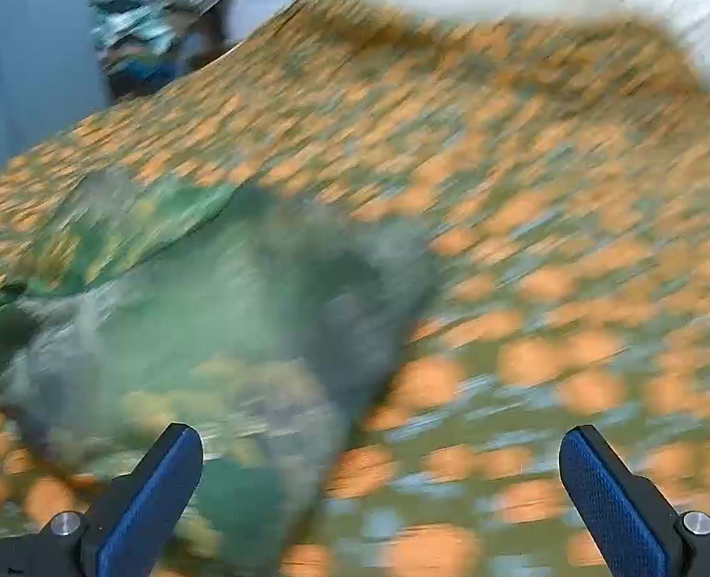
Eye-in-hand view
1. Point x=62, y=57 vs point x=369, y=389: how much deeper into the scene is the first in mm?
~1006 mm
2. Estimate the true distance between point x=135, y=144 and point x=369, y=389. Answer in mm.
~779 mm
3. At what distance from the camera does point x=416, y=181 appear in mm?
~634 mm
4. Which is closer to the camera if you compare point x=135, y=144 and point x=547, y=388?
Point x=547, y=388
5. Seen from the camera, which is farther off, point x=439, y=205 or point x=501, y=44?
Point x=501, y=44
